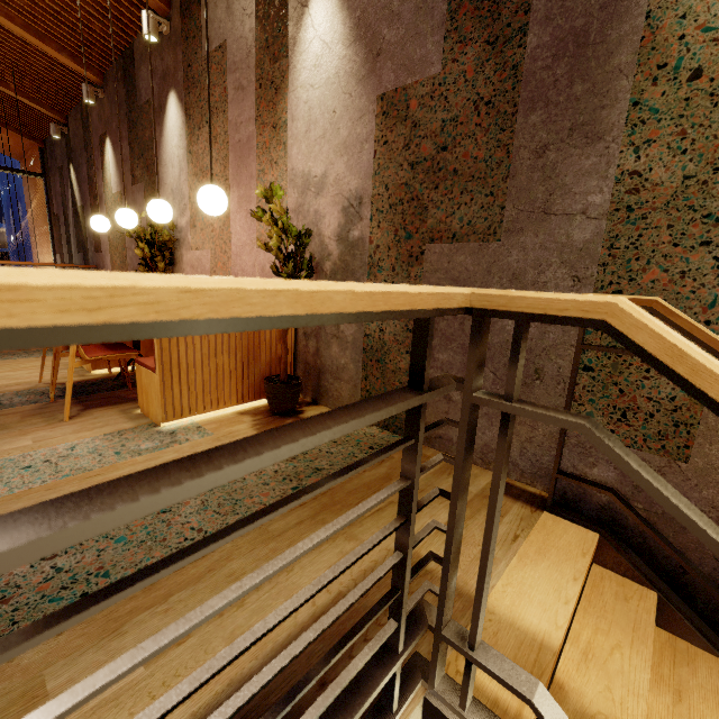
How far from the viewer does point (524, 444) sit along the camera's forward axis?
7.00 feet

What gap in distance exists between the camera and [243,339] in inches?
119

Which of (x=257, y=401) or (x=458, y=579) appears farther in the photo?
(x=257, y=401)

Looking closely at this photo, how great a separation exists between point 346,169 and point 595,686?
3.13 m

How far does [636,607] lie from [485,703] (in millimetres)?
994

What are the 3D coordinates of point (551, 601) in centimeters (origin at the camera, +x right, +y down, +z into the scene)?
(72, 91, 136)

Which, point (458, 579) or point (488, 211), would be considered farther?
point (488, 211)

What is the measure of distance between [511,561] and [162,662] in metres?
1.33

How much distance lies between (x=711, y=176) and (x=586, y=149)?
512 millimetres

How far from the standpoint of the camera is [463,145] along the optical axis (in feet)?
7.04

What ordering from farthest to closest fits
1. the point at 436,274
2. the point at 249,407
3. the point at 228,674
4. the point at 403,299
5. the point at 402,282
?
the point at 249,407
the point at 402,282
the point at 436,274
the point at 228,674
the point at 403,299

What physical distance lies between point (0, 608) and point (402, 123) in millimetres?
3077

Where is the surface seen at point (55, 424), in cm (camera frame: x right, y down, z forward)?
(-222, 47, 263)

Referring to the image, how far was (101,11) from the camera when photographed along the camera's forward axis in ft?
15.1

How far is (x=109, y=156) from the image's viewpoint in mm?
6203

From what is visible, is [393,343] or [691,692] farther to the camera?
[393,343]

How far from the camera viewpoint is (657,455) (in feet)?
5.64

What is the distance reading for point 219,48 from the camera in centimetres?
366

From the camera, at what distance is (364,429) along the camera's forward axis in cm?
282

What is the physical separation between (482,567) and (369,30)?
3207 mm

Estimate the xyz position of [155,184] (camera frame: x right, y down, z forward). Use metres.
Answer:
(-2.89, -2.48, 5.10)

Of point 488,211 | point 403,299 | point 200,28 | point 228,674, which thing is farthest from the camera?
point 200,28

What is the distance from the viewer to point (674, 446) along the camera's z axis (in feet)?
5.49
